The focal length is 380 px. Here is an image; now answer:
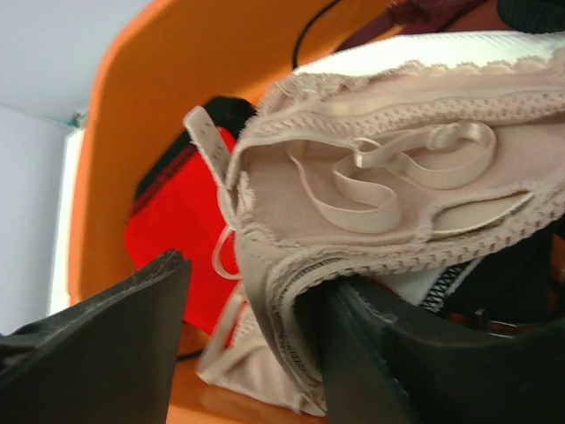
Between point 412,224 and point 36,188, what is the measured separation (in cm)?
65.8

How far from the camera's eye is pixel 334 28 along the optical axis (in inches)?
10.18

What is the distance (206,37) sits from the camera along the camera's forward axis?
0.272 meters

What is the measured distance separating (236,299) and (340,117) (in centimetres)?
12.9

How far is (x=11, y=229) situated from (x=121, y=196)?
15.27 inches

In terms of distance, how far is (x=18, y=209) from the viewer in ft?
1.861

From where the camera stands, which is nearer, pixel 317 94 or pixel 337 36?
pixel 317 94

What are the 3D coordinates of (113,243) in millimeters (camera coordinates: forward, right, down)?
(288, -131, 24)

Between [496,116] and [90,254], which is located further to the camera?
[90,254]

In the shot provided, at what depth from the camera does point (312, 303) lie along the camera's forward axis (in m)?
0.092

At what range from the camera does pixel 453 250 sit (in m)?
0.097

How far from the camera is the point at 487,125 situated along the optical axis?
0.352 feet

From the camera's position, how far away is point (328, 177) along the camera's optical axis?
111 mm

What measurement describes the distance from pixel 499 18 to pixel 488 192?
108mm

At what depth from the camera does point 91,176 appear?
287mm

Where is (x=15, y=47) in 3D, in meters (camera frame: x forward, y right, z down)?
(0.454, -0.336, -0.208)

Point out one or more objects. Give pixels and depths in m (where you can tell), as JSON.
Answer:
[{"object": "red garment", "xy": [175, 221], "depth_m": 0.255}, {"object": "beige lace bra", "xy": [413, 168]}]

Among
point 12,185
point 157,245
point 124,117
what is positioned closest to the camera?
point 157,245
